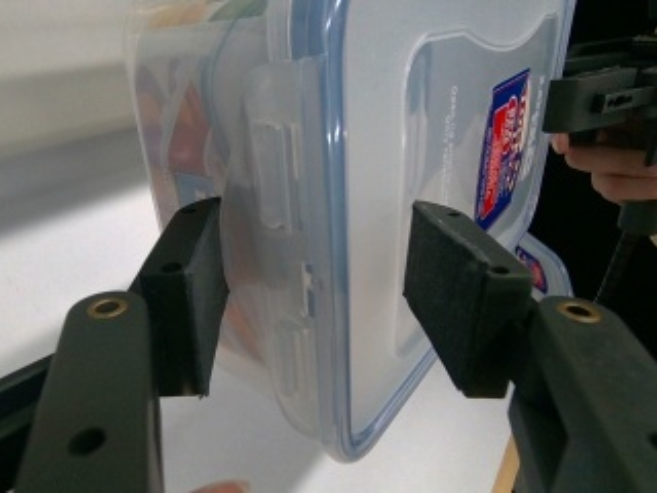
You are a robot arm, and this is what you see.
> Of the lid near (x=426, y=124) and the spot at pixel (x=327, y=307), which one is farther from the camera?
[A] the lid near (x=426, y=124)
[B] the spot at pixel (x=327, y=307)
A
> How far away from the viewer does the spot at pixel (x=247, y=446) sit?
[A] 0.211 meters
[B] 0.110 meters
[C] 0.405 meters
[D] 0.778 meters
A
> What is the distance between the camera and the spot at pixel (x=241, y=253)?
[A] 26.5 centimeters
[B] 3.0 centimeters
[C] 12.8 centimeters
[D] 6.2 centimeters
C
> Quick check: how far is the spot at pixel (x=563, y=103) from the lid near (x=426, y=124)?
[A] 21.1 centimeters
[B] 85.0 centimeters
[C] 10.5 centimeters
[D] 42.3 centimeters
C
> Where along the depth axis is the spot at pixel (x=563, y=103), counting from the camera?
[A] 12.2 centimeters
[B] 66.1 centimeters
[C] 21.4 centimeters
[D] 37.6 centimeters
C
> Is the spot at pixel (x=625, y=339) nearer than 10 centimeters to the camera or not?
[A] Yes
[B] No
A
